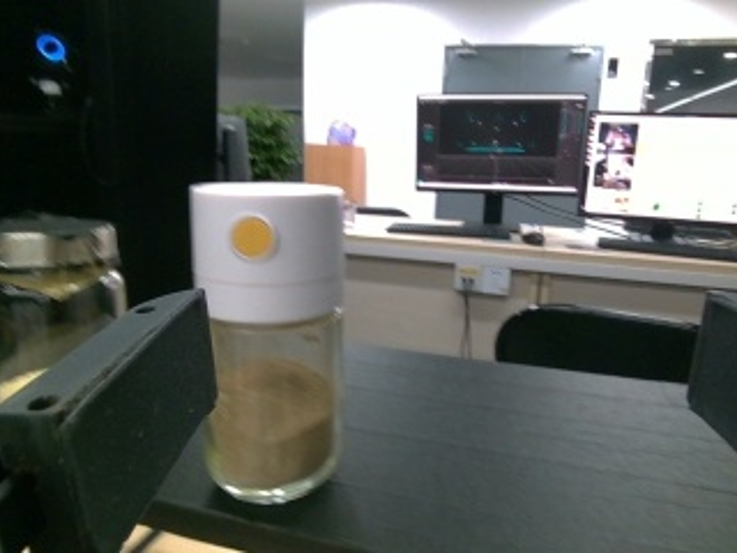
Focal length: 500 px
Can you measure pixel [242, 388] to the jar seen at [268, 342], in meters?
0.02 m
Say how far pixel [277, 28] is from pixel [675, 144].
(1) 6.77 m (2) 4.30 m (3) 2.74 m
2
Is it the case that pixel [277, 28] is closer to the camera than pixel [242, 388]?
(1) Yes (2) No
2
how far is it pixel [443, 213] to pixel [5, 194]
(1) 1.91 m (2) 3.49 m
2
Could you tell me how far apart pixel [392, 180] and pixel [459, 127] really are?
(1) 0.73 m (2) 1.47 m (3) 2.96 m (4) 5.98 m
3
